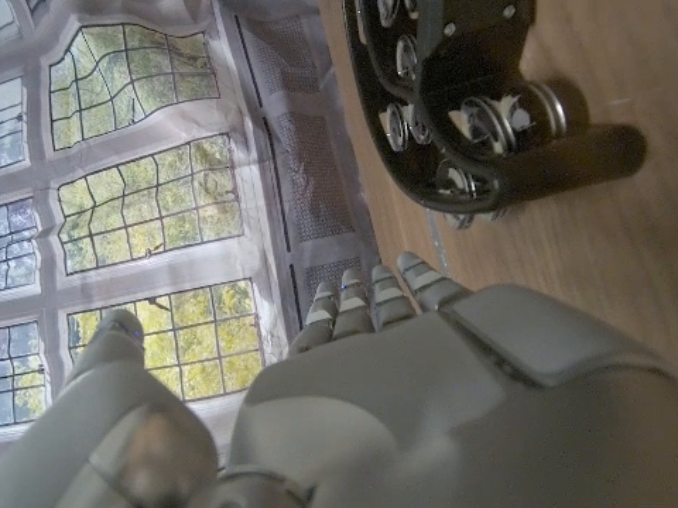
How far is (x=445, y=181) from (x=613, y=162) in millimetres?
76

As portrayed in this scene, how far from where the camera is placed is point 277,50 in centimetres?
56.8

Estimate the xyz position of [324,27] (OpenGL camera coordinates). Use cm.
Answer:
(-3.3, 39.5, -60.8)

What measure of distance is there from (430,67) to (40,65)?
0.785m

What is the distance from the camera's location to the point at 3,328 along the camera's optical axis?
1.639 ft

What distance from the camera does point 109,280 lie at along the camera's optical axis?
19.54 inches

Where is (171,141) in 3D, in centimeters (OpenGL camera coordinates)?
(-28.6, 17.5, -50.3)

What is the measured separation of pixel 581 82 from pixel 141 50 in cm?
62.5

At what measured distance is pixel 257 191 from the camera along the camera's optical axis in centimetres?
50.8

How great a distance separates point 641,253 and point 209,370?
1.654 feet

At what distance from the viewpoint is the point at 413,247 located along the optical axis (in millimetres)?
371

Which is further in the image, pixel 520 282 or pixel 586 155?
pixel 520 282

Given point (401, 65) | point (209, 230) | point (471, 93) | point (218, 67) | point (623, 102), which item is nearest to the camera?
point (623, 102)

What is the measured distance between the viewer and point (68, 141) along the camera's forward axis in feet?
1.719

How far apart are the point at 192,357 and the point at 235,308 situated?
0.331ft

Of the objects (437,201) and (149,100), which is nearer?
(437,201)

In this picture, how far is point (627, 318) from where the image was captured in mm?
135

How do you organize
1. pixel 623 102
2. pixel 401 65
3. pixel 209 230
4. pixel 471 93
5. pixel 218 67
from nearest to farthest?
pixel 623 102 < pixel 471 93 < pixel 401 65 < pixel 209 230 < pixel 218 67

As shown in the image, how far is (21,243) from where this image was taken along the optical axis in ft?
1.705

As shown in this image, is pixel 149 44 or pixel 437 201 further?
pixel 149 44

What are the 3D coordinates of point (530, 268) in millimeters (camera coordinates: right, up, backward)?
(100, -8, -184)

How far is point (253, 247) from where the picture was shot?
19.63 inches

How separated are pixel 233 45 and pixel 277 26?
0.092 meters
